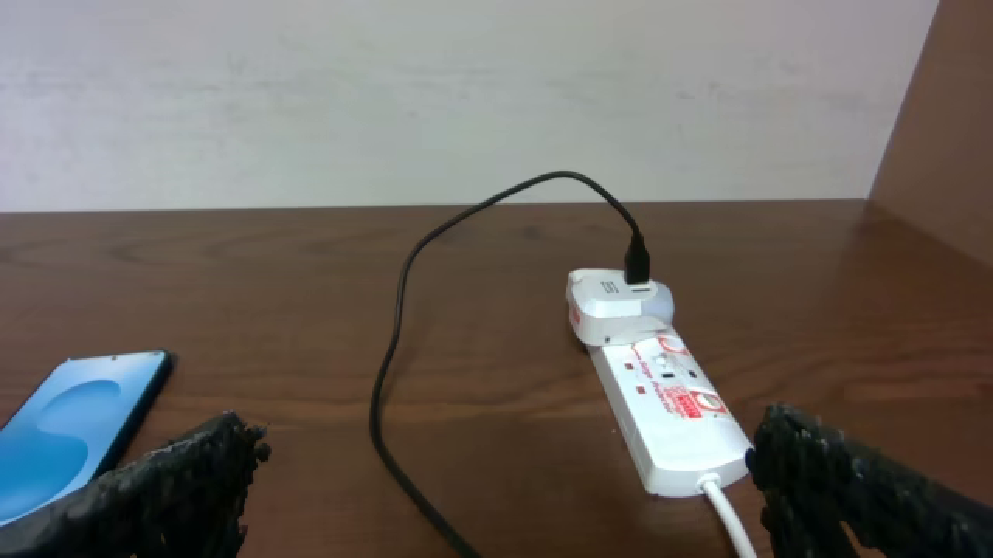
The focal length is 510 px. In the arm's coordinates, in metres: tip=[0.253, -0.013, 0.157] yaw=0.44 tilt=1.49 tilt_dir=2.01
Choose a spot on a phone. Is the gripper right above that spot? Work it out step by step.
Phone: at (67, 433)
Going straight down, the gripper lands: below the image
Error right in the image ≈ -0.251 m
Error up in the image ≈ 0.146 m
Image right, in the arm's axes = (cos(yaw), sin(yaw)) = (cos(0.44), sin(0.44)) = (0.905, 0.426)
Image up, in the arm's axes = (-sin(yaw), cos(yaw)) = (-0.426, 0.905)
Move = error right × image right + error up × image up = -0.251 × (0.905, 0.426) + 0.146 × (-0.426, 0.905) = (-0.289, 0.025) m
Goal = tip + move = (0.253, -0.013) + (-0.289, 0.025) = (-0.036, 0.012) m
Distance to move = √((-0.289)² + 0.025²) = 0.290 m
Lined up (within 0.02 m)? 0.290 ≥ 0.02, so no
